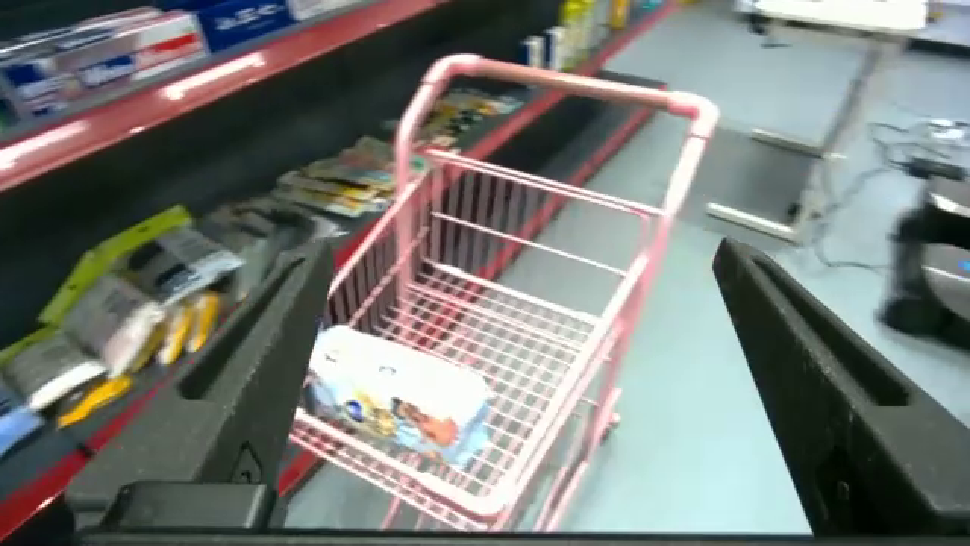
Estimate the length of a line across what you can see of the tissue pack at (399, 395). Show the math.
Physical size ≈ 11.2 cm
Edges: (384, 437), (417, 350)
Size in the image = √((417 − 384)² + (437 − 350)²) = 93 px
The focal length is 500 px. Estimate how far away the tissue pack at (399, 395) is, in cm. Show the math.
Distance = focal length × physical size / size in the image = 500 × 11.2 / 93 = 60.2 cm
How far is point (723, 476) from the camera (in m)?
1.20
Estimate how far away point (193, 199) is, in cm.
103.0
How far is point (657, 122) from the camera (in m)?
2.29
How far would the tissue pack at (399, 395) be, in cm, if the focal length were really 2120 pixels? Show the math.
Distance = focal length × physical size / size in the image = 2120 × 11.2 / 93 = 255.3 cm
